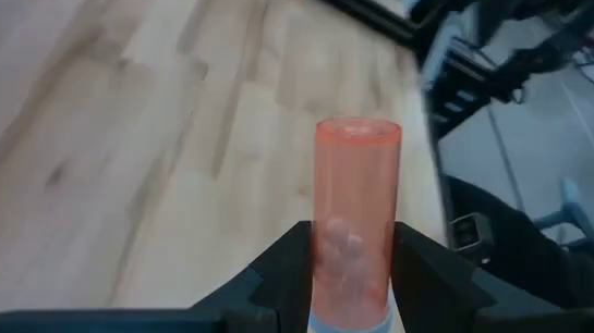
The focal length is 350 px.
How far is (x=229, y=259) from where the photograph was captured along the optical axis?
328 mm

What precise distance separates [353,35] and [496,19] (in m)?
0.39

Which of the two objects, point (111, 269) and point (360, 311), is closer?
point (360, 311)

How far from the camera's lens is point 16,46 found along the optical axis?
34.4 centimetres

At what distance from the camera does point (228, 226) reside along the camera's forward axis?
344 millimetres

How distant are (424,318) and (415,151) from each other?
49.9 cm

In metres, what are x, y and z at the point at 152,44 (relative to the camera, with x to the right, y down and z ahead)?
(-0.166, -0.141, 0.418)

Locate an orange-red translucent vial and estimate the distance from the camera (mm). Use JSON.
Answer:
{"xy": [356, 221], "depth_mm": 94}

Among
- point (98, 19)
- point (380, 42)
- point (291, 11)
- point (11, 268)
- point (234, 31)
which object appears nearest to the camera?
point (11, 268)

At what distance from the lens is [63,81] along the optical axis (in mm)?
346

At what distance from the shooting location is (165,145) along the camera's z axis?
0.36 meters

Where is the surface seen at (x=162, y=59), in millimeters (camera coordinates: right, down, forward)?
(-152, -122, 414)

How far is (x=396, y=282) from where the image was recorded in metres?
0.09

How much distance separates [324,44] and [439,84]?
325 millimetres

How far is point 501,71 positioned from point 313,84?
0.51 meters

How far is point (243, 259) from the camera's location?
0.33 m

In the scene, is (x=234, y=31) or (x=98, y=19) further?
(x=234, y=31)

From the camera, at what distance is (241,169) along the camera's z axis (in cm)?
38.4
